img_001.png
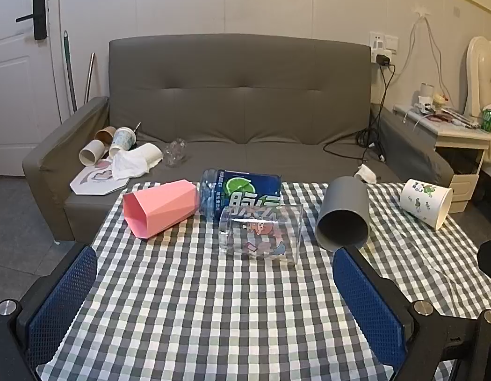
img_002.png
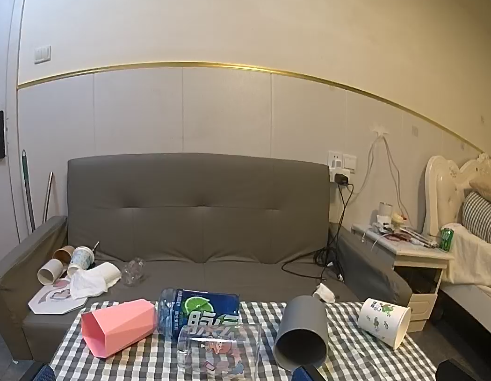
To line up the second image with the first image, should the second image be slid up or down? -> Up
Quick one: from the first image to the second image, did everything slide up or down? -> Down
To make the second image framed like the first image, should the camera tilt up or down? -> Down
